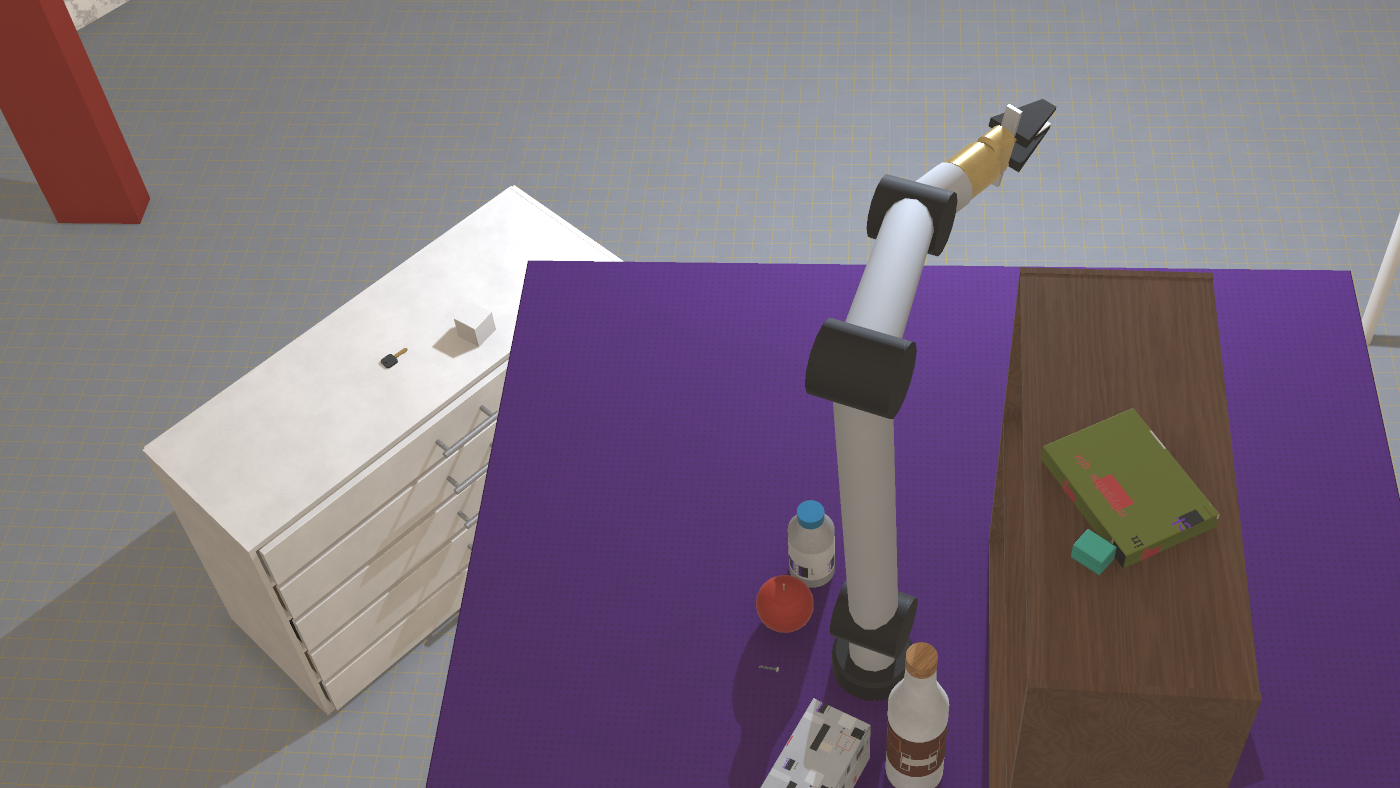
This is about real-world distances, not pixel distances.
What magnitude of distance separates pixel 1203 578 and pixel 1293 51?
2.632 metres

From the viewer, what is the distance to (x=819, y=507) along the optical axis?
187.4cm

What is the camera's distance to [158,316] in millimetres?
3428

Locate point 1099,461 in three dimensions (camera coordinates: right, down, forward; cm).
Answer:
(33.6, 5.7, 144.0)

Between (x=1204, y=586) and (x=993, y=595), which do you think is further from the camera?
(x=993, y=595)

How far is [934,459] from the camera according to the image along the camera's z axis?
80.49 inches

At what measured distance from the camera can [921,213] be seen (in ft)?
5.506

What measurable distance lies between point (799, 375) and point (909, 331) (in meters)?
0.156

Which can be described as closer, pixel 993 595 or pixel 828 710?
pixel 828 710

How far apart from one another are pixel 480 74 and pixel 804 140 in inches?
30.06

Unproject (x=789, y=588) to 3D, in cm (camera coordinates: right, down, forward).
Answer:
(9.8, 21.3, 187.5)

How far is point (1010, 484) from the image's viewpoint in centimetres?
173.0

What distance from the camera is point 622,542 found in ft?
6.558

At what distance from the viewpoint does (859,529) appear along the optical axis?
5.216 feet

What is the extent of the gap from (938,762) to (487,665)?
0.513 m

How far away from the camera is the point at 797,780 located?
171.3 centimetres

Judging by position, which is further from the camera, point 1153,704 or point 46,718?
point 46,718

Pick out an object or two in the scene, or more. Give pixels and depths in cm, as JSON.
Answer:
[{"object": "bottle", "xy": [811, 545], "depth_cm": 188.0}]
